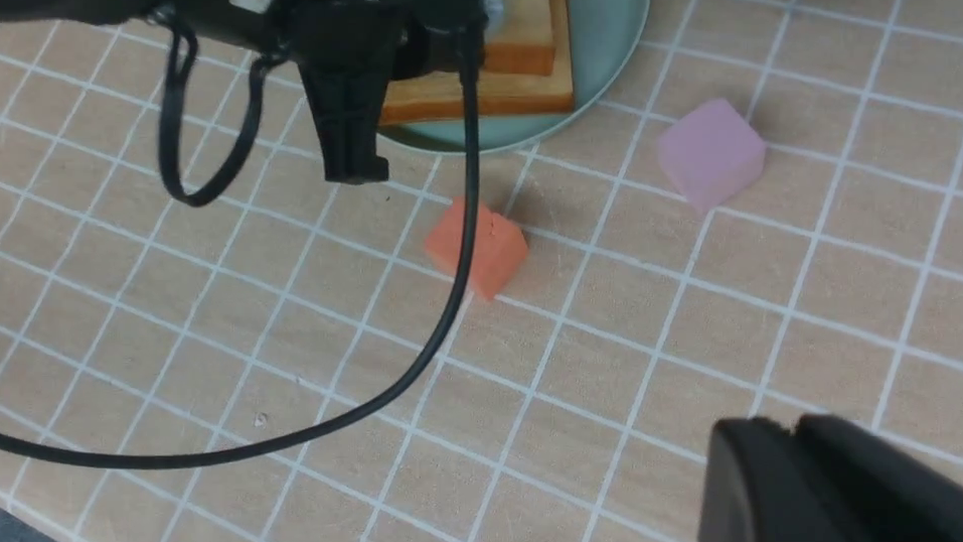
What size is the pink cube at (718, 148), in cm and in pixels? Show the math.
Actual span ≈ 4.3 cm
Endpoints: (672, 181), (750, 127)
Apparent span = √((750 - 672)² + (181 - 127)²) = 95 px
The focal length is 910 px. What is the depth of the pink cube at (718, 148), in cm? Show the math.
Distance = focal length × actual span / apparent span = 910 × 4.3 / 95 = 41.2 cm
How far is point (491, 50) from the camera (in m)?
0.451
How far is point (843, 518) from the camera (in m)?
0.091
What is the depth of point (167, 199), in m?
0.538
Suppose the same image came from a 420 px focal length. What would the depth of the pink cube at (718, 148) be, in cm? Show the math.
Distance = focal length × actual span / apparent span = 420 × 4.3 / 95 = 19.0 cm
